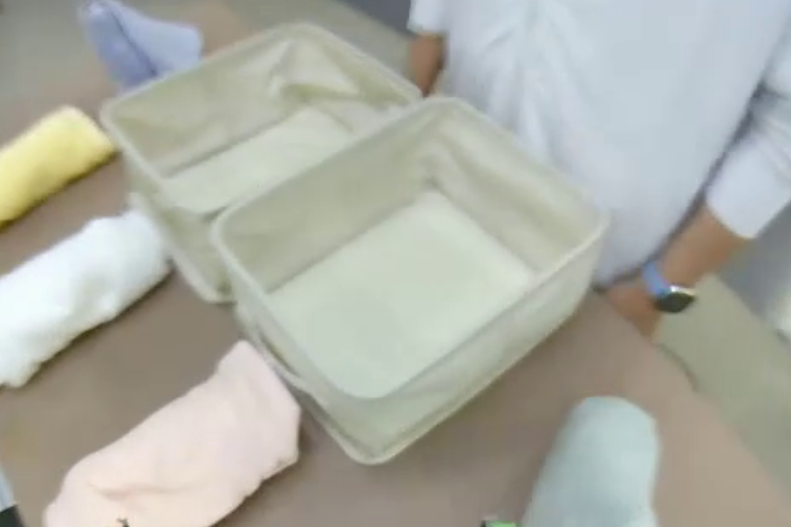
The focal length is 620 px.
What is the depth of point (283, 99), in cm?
72.7
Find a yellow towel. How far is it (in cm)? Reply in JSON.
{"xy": [65, 145], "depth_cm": 70.3}
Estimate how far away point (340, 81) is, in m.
0.70
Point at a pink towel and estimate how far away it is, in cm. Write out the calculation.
Location: (186, 466)
Endpoints: (138, 426), (211, 525)
Span in the image = sqrt((211 - 138)^2 + (525 - 426)^2) = 123 px
Real span: about 9.9 cm
Depth = focal length * real span / span in the image = 620 * 9.9 / 123 = 49.9 cm
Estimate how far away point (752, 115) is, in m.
0.43
